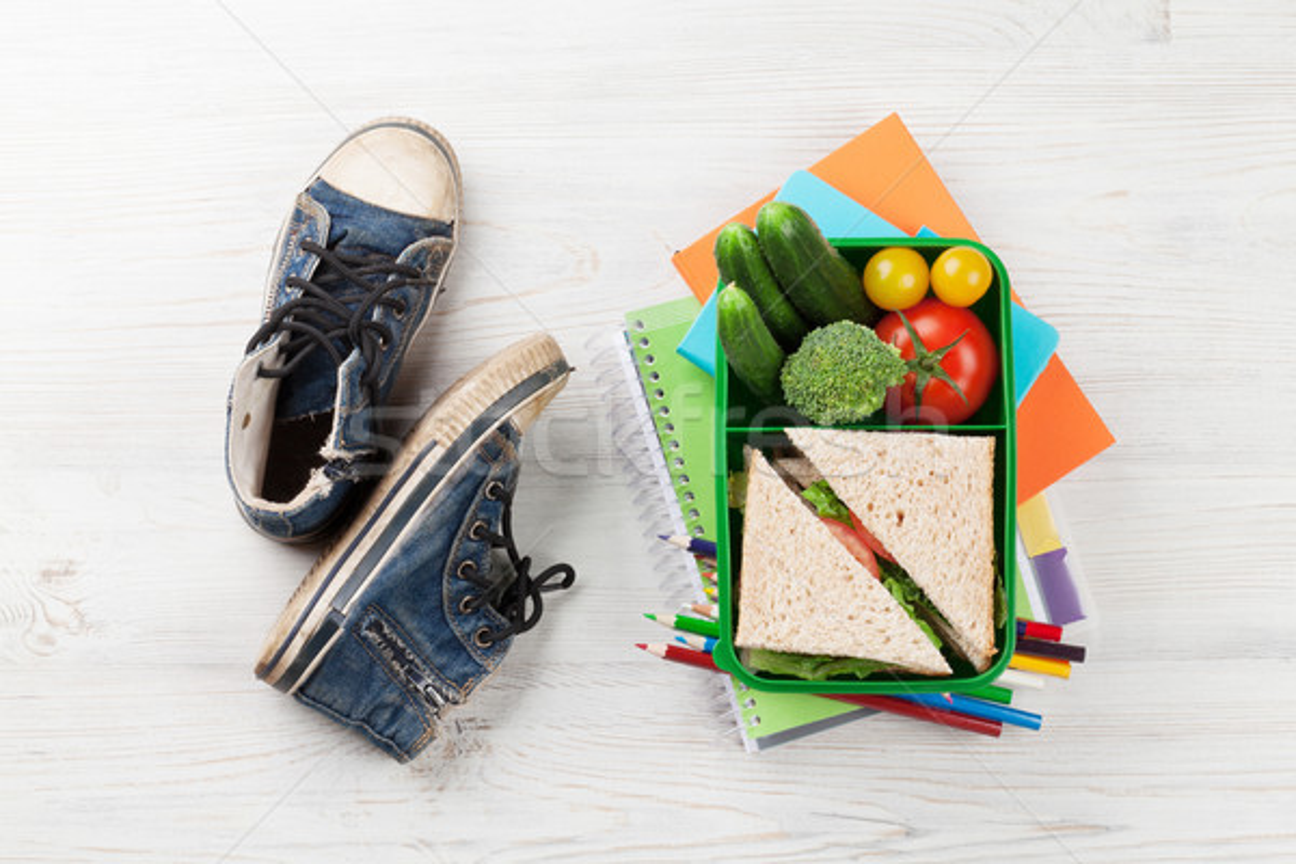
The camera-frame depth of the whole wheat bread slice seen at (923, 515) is 52.6 cm.
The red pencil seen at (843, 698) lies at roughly 59.3 cm from the camera.
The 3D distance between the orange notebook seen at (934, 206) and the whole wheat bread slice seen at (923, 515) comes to 16.2 cm.
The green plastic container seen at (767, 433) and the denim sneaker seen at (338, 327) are 21.0 cm apart.
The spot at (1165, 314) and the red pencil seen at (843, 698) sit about 24.5 cm from each other.
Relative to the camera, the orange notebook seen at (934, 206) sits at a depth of 59.8 cm.
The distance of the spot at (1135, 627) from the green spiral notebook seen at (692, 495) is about 22.5 cm.
